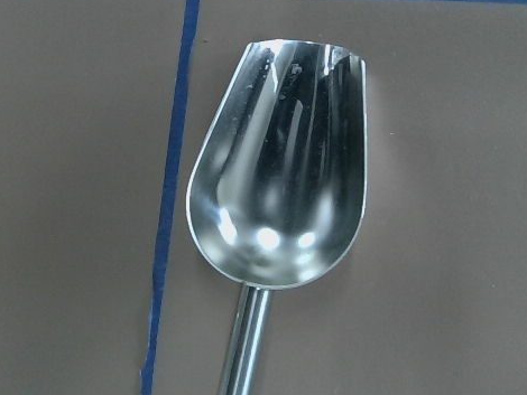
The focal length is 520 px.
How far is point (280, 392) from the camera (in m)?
0.32
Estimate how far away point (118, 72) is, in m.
0.35
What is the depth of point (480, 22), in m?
0.30
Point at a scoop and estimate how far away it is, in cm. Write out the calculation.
Position in the image: (278, 185)
Opposite edges: (192, 235), (354, 235)
Span in pixels = 354 - 192 = 162 px
Physical span ~ 8.9 cm
Distance from the camera = focal length * physical span / span in pixels = 520 * 8.9 / 162 = 28.6 cm
